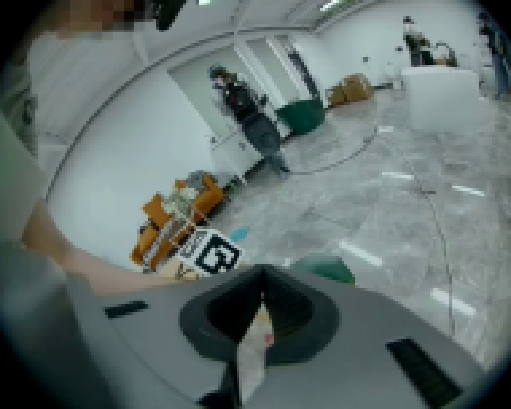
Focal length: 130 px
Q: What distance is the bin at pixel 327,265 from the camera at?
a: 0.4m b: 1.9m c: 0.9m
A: a
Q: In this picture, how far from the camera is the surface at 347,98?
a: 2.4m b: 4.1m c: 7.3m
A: a
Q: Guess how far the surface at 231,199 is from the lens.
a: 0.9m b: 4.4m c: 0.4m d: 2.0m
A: d
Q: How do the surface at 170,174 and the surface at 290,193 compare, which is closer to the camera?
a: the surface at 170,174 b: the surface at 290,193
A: b
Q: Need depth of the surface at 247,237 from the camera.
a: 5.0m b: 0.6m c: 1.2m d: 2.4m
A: c
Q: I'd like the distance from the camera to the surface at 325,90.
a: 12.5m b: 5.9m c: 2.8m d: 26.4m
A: c
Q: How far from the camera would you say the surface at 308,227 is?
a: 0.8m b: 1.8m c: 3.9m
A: a
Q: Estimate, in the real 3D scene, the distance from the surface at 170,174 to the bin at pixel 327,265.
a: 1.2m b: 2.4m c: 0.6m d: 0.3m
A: b
